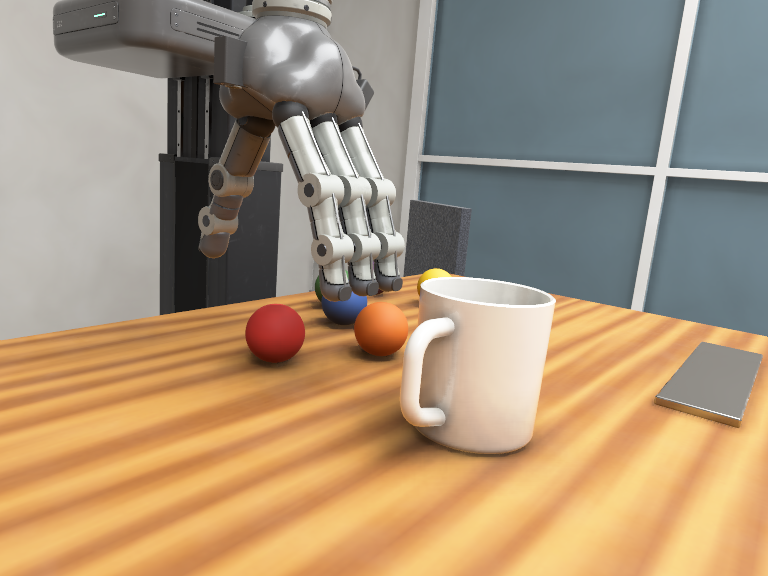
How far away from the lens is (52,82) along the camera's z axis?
6.558ft

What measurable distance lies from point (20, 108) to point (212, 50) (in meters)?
1.565

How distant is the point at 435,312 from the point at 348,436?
9.6 centimetres

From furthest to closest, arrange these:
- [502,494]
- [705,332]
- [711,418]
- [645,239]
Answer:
[645,239] → [705,332] → [711,418] → [502,494]

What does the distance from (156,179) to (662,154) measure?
6.689 feet

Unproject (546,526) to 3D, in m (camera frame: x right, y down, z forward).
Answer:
(0.080, 0.118, 0.271)

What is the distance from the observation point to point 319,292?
65.5cm

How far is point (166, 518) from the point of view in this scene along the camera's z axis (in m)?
0.253

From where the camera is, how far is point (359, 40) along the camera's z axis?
286.7 centimetres

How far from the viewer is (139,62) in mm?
868

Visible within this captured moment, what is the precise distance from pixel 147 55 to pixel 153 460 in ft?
2.292

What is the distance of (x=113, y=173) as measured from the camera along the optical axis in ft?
7.322

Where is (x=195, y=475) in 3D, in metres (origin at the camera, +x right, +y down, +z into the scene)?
(-0.099, 0.099, 0.289)

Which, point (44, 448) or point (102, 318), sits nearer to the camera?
point (44, 448)

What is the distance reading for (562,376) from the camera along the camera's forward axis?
49.4 centimetres

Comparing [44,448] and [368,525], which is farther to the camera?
[44,448]

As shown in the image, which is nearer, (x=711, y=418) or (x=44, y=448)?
(x=44, y=448)

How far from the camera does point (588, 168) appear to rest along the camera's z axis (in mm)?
2174

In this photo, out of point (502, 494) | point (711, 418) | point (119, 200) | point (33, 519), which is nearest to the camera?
point (33, 519)

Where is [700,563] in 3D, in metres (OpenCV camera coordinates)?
(0.146, 0.127, 0.253)

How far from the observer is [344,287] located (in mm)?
375

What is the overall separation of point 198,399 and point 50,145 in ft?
6.808

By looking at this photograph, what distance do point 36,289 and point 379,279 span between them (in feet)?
6.955
